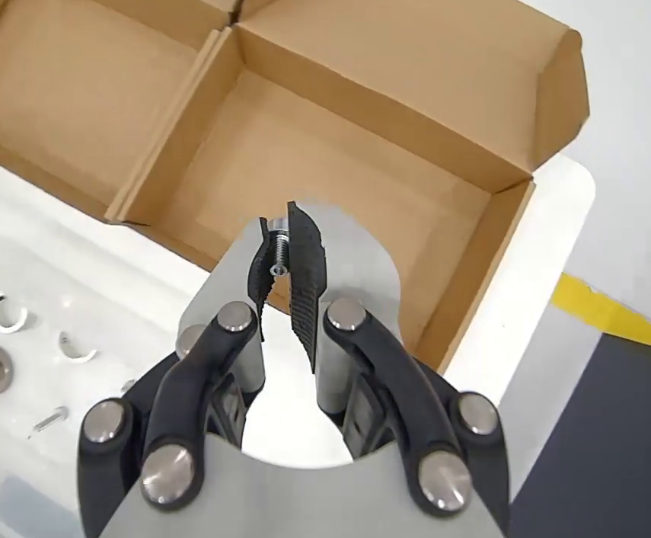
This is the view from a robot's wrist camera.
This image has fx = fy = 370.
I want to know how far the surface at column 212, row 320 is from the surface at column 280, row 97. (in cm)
approx 35.4 centimetres
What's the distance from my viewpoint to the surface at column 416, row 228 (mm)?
388 millimetres from the camera.
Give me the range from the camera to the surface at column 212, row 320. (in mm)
I'd estimate 89 millimetres.
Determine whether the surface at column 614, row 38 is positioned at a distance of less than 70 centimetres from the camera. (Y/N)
N
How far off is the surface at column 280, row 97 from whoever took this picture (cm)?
Its depth is about 38.1 centimetres.
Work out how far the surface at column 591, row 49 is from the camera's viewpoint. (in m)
Somewhere near 1.102 metres.
